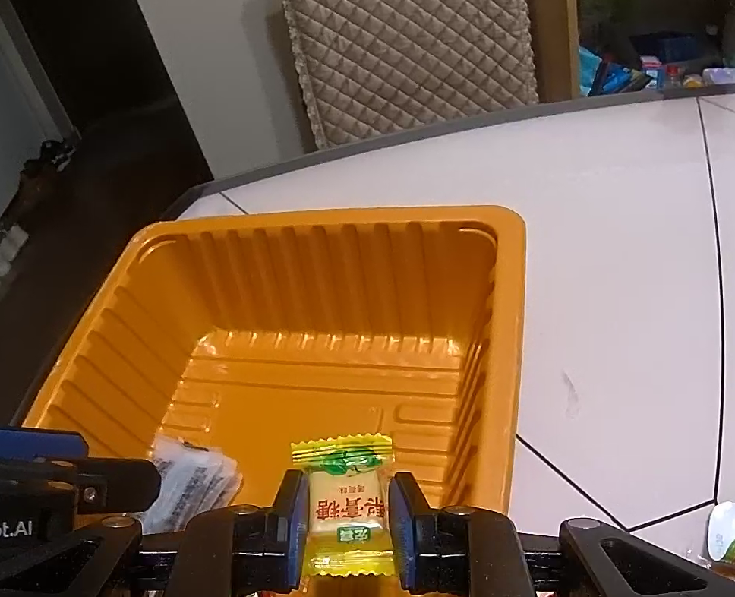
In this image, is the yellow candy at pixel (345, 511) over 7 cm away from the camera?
yes
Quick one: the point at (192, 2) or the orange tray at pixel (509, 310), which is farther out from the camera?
the point at (192, 2)
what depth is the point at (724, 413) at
23.2 cm
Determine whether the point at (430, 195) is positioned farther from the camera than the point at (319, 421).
yes
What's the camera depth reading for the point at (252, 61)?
118.7 cm
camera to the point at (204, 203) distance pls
45.7 cm
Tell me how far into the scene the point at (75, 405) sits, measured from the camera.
24.6 cm
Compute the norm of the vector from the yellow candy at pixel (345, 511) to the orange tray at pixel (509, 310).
11.5 cm
